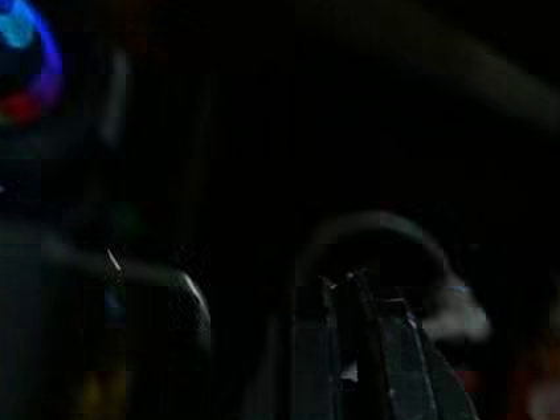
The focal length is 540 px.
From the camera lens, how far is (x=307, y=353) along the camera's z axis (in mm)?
80

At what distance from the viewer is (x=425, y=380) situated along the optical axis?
74 mm

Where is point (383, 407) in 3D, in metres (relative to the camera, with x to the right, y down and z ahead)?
(0.014, 0.026, 0.071)

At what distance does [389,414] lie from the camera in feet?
0.225

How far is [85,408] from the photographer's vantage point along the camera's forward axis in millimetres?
420

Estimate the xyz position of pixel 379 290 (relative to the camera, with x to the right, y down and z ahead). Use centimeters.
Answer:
(1.7, 1.4, 9.3)

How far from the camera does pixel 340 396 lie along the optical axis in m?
0.077

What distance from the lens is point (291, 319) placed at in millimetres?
88

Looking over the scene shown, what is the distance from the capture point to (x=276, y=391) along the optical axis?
2.94 inches

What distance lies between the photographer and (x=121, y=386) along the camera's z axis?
0.430 meters

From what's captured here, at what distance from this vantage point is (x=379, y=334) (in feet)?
0.267
